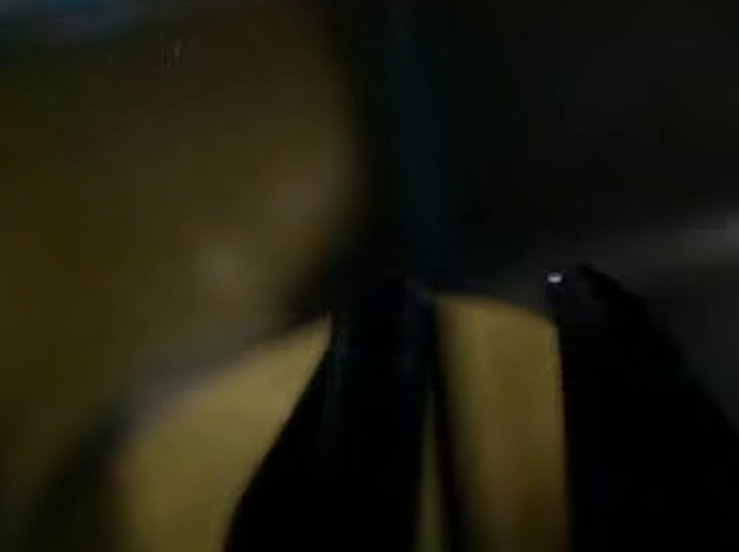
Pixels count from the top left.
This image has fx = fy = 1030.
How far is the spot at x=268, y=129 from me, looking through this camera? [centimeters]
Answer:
36.2 cm.
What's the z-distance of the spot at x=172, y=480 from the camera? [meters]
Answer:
0.384 m.
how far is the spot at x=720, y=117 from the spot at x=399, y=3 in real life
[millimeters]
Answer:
176 mm.
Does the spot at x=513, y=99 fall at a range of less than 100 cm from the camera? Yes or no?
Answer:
Yes.
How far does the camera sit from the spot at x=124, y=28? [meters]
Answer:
0.315 m.
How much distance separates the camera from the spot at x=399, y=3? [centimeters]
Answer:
35.3 cm.
